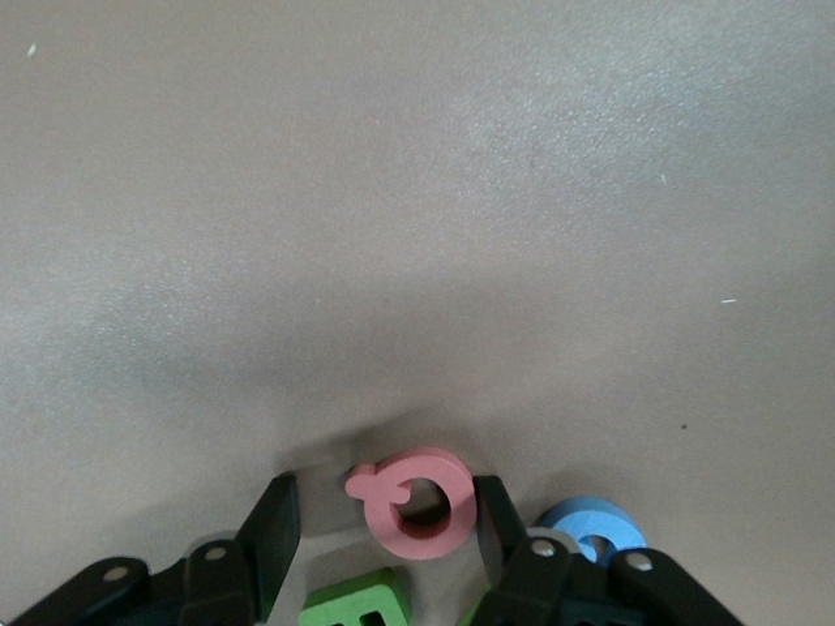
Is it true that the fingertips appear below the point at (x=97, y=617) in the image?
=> No
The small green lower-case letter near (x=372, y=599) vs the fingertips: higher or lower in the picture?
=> Lower
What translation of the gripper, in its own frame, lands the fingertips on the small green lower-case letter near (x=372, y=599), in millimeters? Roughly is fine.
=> Left: 4 millimetres, down: 24 millimetres, back: 16 millimetres
